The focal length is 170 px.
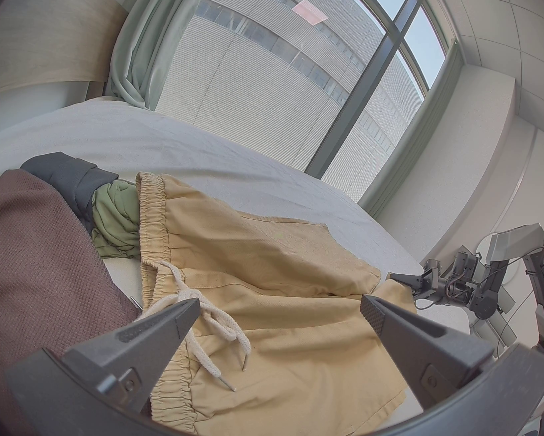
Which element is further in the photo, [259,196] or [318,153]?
[318,153]

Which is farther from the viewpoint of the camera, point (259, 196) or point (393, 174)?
point (393, 174)

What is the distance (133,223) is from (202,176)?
25.7 cm

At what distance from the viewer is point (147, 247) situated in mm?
145

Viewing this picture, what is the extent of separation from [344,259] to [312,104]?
1.26 meters

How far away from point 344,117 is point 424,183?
123.7 centimetres

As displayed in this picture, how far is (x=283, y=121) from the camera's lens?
118.1cm

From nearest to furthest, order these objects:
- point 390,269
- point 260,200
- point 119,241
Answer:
1. point 119,241
2. point 260,200
3. point 390,269

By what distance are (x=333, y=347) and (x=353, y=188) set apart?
1784 millimetres

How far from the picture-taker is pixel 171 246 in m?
0.16

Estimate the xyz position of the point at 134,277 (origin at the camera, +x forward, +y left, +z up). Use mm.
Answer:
(148, 146, -64)

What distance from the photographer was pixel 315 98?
1.14 metres

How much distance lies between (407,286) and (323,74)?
4.757 ft

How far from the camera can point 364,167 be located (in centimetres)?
159.4

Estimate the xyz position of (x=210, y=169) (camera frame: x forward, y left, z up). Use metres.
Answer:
(0.442, 0.166, 0.130)

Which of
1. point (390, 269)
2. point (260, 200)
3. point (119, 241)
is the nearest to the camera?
point (119, 241)

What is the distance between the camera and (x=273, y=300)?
0.562ft

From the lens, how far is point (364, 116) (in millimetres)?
1253

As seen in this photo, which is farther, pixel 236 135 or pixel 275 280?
pixel 236 135

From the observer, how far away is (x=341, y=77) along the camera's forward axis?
1.08 meters

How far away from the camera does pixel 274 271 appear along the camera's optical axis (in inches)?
7.82

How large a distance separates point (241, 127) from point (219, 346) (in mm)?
1237

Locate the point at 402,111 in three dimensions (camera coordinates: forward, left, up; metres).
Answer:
(1.328, -1.367, 1.112)
